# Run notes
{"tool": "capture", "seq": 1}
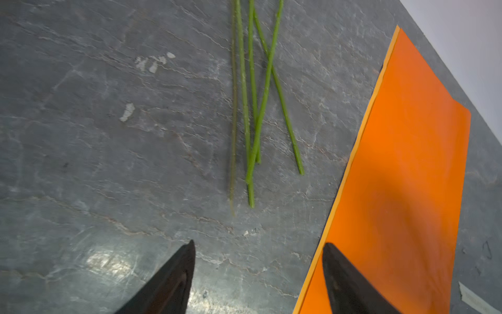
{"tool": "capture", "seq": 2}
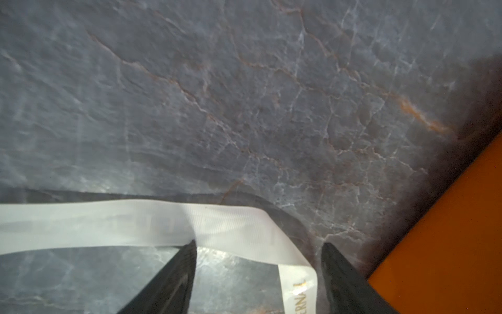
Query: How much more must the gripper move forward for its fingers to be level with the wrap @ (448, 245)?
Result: 0.012 meters
